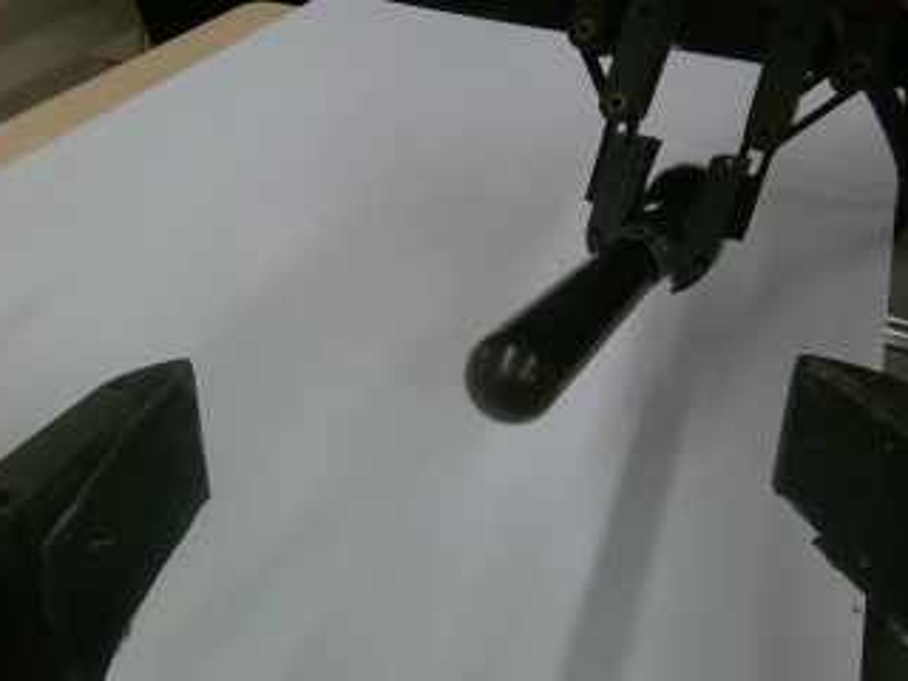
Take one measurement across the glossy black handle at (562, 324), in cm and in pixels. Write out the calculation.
Physical size: about 1.5 cm
Edges: (536, 298), (592, 354)
Size in the image = sqrt((592 - 536)^2 + (354 - 298)^2) = 79 px
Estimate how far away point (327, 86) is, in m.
0.459
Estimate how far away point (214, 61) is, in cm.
49.6
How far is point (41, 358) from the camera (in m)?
0.279
